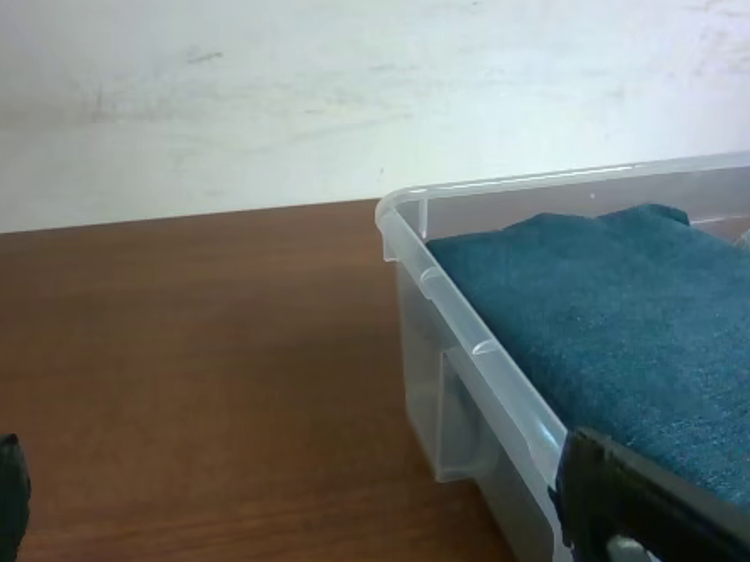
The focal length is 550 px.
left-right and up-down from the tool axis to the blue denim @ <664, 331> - 14.0 cm right, 4.1 cm down
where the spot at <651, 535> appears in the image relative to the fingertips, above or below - below
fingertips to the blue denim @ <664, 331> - 17.9 cm
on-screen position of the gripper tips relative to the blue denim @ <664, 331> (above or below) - below
